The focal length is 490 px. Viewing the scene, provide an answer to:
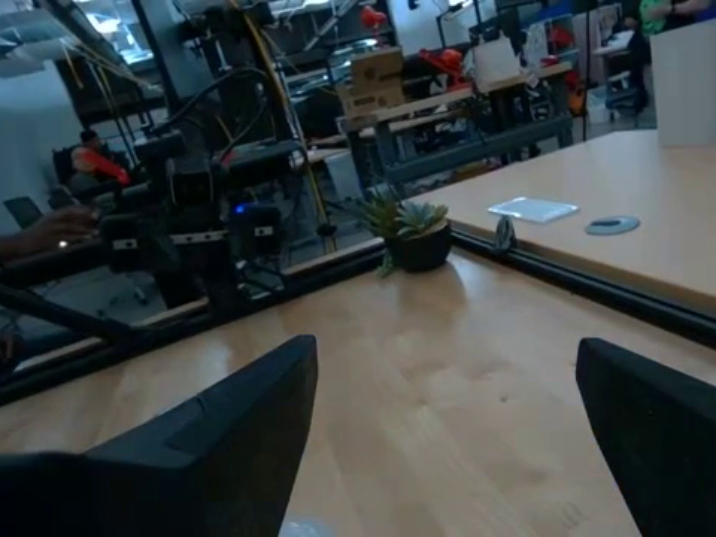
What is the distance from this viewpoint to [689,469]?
6.7 cm

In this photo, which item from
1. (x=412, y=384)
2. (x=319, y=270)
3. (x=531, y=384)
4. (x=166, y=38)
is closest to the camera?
(x=531, y=384)

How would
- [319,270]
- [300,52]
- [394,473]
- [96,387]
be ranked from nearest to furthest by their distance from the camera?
[394,473] < [96,387] < [319,270] < [300,52]

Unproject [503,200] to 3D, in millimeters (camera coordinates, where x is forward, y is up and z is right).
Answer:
(977, 139, 301)

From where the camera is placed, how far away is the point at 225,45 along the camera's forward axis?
1404 millimetres

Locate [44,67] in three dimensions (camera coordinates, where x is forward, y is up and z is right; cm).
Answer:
(499.5, 195.2, -304.0)

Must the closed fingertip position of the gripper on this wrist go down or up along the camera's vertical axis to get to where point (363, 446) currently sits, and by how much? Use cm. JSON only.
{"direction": "down", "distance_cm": 12.1}

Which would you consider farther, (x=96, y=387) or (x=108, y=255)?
(x=96, y=387)

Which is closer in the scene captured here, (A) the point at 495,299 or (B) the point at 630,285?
(B) the point at 630,285

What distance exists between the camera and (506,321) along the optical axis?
0.503 meters

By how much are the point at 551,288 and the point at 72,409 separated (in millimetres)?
594

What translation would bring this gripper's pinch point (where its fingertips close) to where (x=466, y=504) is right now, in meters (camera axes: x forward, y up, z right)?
(0.190, -0.129, 0.047)

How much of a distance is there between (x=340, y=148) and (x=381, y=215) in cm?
263.4

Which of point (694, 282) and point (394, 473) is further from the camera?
point (694, 282)

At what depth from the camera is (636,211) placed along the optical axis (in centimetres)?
70.6

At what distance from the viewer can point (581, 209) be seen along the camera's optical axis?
2.564 ft

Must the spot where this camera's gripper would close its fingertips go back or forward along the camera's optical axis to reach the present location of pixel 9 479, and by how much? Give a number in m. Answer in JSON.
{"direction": "back", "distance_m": 0.070}

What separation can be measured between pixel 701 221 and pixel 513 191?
0.467 m

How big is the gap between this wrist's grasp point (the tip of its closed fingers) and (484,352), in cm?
36.7

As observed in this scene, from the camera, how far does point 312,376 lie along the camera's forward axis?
0.346ft

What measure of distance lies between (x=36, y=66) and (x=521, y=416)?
598.9cm

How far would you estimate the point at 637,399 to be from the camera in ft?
0.260

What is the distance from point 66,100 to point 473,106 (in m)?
4.320

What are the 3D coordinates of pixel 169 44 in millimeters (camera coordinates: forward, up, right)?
(1124, 502, -419)

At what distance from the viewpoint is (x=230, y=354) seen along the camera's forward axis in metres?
0.634

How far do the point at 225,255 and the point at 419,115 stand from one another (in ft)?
7.714

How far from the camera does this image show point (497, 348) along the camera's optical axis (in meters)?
0.457
